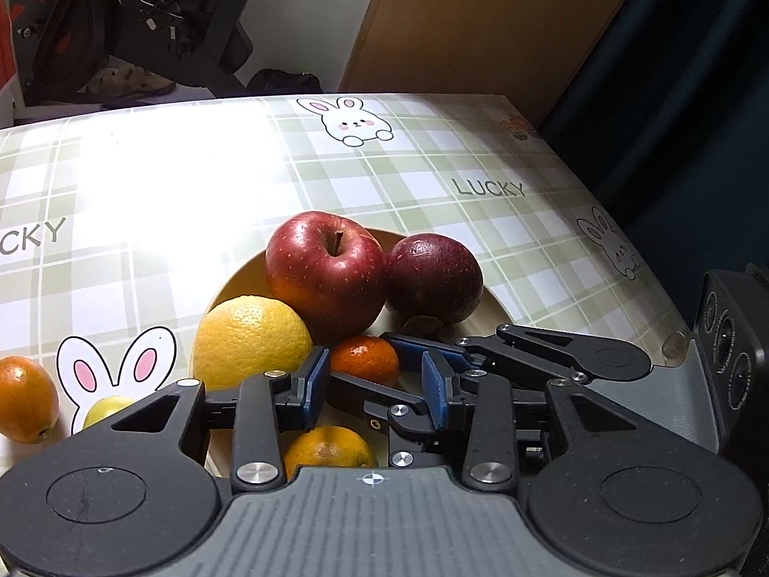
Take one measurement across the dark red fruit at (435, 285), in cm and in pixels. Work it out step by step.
True size: about 4.5 cm
Edges: (435, 233), (435, 318)
Size in pixels = 318 - 233 = 85 px
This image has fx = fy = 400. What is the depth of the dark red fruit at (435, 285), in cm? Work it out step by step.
Depth = focal length * true size / size in pixels = 400 * 4.5 / 85 = 21.2 cm
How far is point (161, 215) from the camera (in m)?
0.23
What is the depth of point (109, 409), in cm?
12.5
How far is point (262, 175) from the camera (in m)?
0.28
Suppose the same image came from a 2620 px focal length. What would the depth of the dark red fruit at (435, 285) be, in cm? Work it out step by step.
Depth = focal length * true size / size in pixels = 2620 * 4.5 / 85 = 138.7 cm
